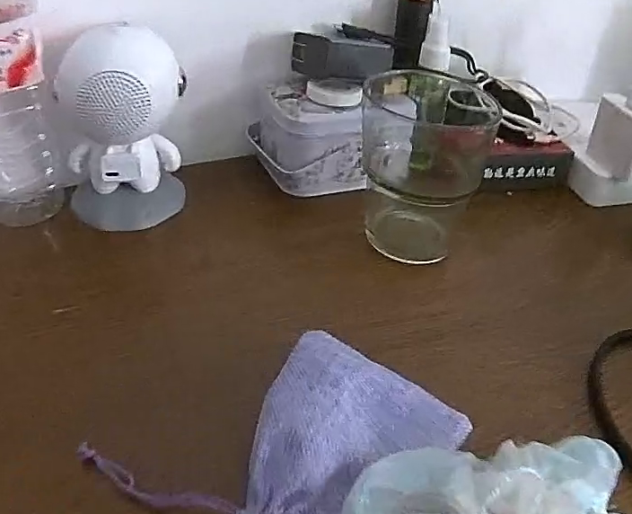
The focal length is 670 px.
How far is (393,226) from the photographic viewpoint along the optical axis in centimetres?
42.9

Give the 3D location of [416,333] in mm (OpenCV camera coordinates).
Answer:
(59, 44, 392)

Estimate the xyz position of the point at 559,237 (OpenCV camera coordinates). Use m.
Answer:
(0.185, -0.019, 0.489)

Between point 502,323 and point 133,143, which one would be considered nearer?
point 502,323

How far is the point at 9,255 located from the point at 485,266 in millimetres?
321

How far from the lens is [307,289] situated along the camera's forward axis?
1.359 ft

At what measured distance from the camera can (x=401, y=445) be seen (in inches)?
11.66

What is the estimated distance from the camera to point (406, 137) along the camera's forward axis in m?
0.39

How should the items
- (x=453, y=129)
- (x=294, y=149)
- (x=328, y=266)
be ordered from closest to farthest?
(x=453, y=129) < (x=328, y=266) < (x=294, y=149)

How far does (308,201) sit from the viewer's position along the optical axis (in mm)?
494

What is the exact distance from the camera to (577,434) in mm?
340

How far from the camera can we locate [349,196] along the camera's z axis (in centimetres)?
50.3

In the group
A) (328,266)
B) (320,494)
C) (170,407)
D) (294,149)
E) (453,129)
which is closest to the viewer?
(320,494)

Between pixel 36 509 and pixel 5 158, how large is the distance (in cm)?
24.2

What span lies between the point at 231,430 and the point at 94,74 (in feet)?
0.76

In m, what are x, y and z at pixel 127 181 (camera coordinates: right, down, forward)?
(-0.129, -0.054, 0.451)

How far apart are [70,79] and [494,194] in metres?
0.33

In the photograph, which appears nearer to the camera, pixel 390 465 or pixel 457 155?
pixel 390 465

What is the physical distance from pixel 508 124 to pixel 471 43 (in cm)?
8.6

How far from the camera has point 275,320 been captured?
0.39m

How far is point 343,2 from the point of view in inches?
19.61

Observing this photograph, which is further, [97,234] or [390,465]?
[97,234]

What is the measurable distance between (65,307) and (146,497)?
14.9 centimetres
